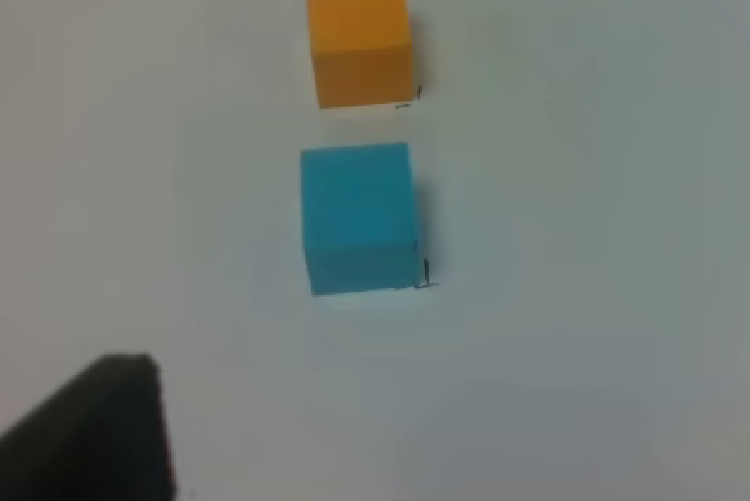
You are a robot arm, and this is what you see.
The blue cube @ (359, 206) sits 241 mm from the gripper's fingertips.
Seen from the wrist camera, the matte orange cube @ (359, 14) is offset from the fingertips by 45 mm left.
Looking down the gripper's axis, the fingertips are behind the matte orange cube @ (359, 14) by 292 mm.
